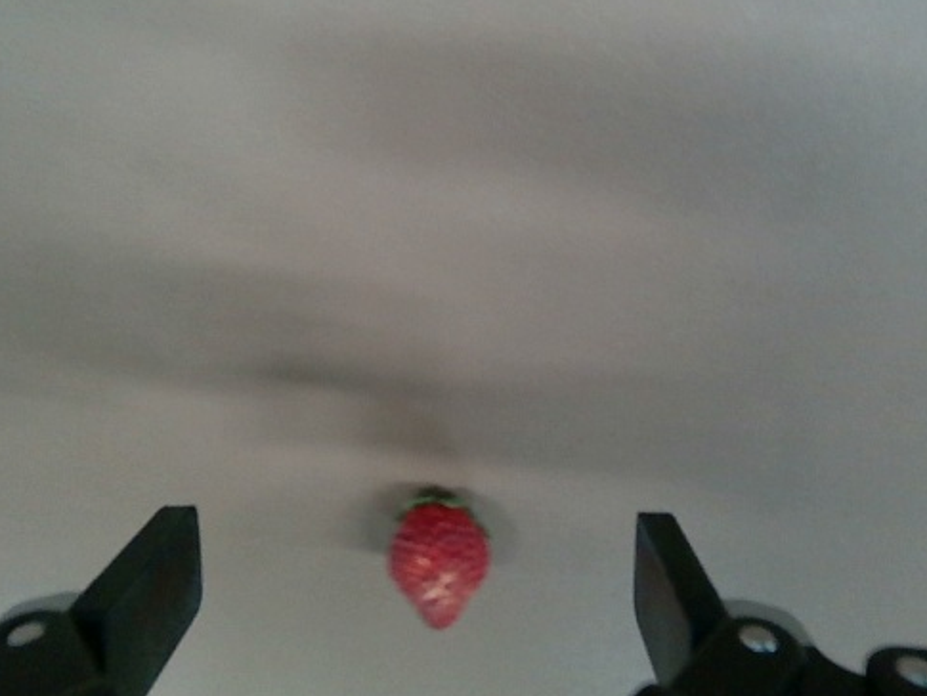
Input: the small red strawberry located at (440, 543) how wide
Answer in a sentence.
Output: The real width of the small red strawberry located at (440, 543) is roughly 2.9 centimeters.
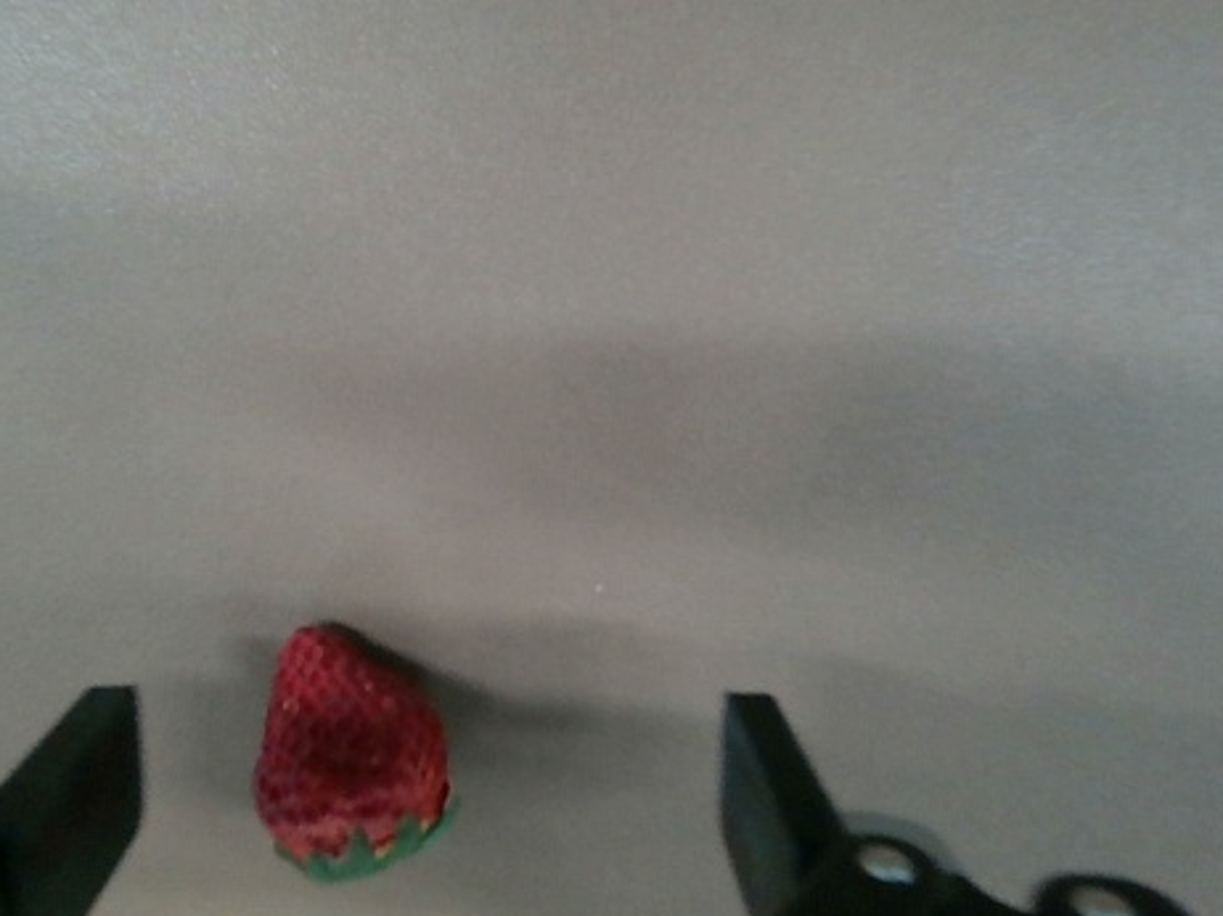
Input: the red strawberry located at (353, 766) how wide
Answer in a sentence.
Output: The real width of the red strawberry located at (353, 766) is roughly 2.9 centimeters.
